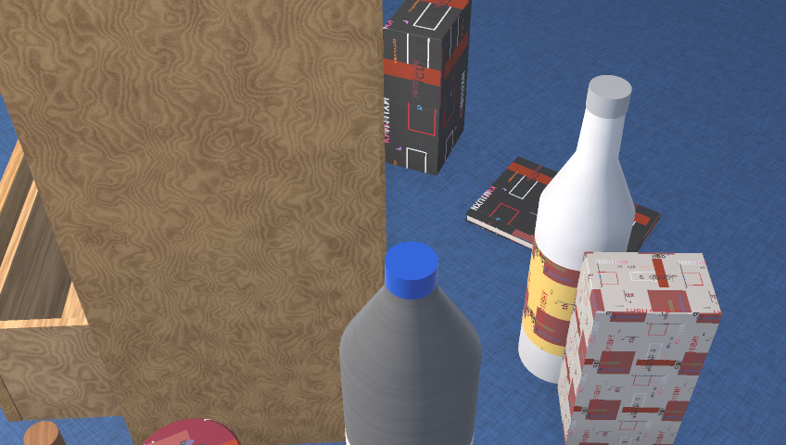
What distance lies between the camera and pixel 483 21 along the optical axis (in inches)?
49.94

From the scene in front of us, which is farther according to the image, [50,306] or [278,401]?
[50,306]

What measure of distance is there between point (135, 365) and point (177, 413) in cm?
6.9

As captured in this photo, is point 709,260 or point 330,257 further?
point 709,260

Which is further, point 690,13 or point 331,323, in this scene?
point 690,13

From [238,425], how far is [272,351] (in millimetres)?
103

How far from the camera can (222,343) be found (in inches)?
26.21

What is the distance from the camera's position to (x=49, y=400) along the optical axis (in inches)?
29.38

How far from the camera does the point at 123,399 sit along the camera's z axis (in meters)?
0.707

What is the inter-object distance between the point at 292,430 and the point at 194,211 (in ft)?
0.849

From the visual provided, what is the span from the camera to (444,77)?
3.087 ft

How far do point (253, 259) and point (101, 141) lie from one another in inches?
5.20

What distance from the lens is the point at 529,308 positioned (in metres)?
0.775

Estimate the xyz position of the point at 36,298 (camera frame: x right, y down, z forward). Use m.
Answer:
(-0.317, 0.067, 0.784)

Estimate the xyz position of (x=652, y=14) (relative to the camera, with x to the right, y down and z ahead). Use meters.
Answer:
(0.376, -0.302, 1.280)

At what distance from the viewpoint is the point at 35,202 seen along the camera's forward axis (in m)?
0.791

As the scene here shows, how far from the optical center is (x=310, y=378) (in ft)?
2.300

